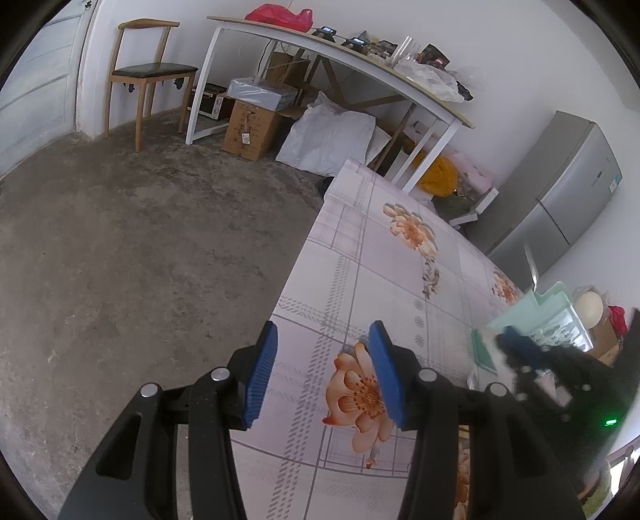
[request] At what distance from the camera does the point at x=343, y=309 appear?
[reply] 21.6 cm
[request] Give me the depth of the point at x=366, y=388.
[reply] 17.5 cm
[request] The point at x=371, y=247 and the point at x=343, y=309: distance?
[reply] 10.8 cm
[request] Checking: how far is the point at x=480, y=336 from my camera right now?
[reply] 26.5 cm
[request] How far into the scene is the point at x=359, y=84, counting from the camera?
[reply] 157.7 cm
[request] Could you estimate how far the point at x=341, y=162 is from the camera?
[reply] 135.9 cm
